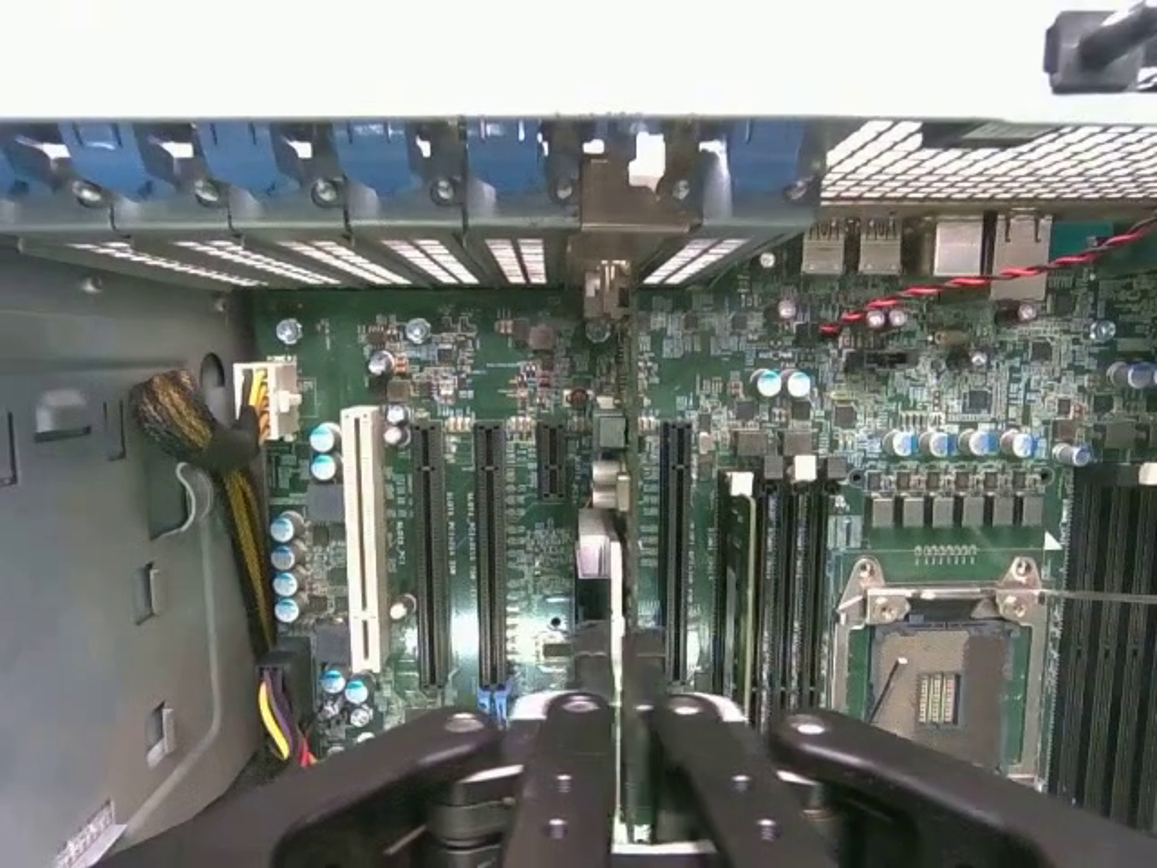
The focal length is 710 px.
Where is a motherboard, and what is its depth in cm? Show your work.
Position in the image: (837, 507)
Edges: (272, 532), (1073, 516)
Size in the image = √((1073 - 272)² + (532 - 516)²) = 801 px
Physical size ≈ 27.2 cm
Depth = focal length × physical size / size in the image = 710 × 27.2 / 801 = 24.1 cm
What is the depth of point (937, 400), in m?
0.24
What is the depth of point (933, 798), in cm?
8.5
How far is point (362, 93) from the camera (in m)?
0.08
